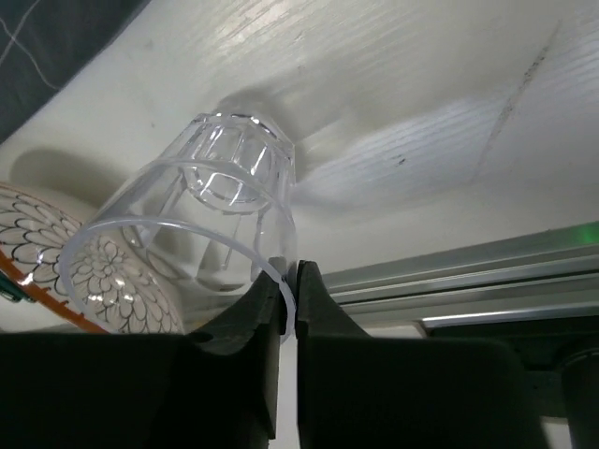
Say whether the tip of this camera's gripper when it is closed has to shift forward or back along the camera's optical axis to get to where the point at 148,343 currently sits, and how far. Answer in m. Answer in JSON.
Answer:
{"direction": "back", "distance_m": 0.116}

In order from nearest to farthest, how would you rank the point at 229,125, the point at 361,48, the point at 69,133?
the point at 361,48
the point at 229,125
the point at 69,133

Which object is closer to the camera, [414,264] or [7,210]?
[414,264]

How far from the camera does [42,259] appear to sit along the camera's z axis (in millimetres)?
342

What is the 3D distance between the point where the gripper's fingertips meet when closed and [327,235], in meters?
0.07

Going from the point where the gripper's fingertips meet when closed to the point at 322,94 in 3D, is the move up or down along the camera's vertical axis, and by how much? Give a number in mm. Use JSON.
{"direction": "up", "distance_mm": 75}

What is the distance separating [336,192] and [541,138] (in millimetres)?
95

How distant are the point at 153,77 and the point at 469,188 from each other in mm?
165

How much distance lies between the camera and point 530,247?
0.18 metres

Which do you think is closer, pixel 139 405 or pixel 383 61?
pixel 139 405

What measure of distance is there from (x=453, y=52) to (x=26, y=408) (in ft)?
0.49

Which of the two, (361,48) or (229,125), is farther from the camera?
(229,125)

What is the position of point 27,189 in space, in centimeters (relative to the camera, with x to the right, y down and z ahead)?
(-21.6, -2.5, 27.9)

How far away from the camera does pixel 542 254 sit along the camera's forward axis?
0.592ft

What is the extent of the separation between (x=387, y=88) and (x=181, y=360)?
5.58 inches

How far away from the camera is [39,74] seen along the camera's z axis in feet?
0.68

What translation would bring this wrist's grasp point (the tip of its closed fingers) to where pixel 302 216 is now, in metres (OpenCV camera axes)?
(0.003, -0.022, 0.069)

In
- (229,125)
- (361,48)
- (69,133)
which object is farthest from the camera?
(69,133)

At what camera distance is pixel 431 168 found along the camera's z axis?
169 mm

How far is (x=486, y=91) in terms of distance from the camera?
13.9 cm

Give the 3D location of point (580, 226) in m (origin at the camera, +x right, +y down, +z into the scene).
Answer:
(0.123, 0.002, 0.164)

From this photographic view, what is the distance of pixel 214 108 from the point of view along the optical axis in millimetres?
186

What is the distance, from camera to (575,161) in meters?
0.14

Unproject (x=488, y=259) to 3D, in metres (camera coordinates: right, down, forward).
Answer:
(0.096, 0.020, 0.194)

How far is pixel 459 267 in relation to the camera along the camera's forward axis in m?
0.20

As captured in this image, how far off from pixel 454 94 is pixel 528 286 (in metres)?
0.12
